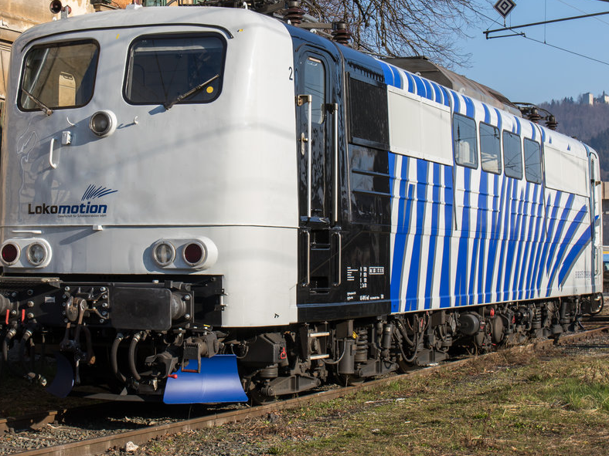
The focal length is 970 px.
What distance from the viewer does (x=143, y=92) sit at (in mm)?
7957

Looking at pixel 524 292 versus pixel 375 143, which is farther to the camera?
pixel 524 292

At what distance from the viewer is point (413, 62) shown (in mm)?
13207

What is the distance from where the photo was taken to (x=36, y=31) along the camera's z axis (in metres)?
8.56

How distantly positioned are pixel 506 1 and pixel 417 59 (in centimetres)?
982

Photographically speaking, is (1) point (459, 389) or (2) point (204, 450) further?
(1) point (459, 389)

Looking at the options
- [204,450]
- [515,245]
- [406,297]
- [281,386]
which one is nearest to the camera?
[204,450]

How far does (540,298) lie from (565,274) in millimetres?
1367

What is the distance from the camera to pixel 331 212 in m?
8.76

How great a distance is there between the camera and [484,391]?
10.3 m

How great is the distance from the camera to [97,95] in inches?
316

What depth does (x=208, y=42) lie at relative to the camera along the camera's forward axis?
7944 millimetres

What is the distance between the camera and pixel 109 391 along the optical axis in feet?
26.9

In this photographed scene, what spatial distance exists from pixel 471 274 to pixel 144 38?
593 cm

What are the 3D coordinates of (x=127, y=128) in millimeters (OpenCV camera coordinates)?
(-1452, -816, 7873)

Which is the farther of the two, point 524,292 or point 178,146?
point 524,292

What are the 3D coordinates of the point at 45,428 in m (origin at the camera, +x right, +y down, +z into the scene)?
(-2.14, 1.66, 7.97)

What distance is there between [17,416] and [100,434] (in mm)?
999

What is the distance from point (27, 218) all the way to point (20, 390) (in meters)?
2.74

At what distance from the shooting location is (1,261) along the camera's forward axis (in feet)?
26.9

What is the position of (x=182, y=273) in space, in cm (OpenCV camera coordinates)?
(-96, 36, 759)

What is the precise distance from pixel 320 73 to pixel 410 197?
2253 millimetres

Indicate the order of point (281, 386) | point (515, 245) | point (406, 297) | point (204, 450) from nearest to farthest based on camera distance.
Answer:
point (204, 450) → point (281, 386) → point (406, 297) → point (515, 245)
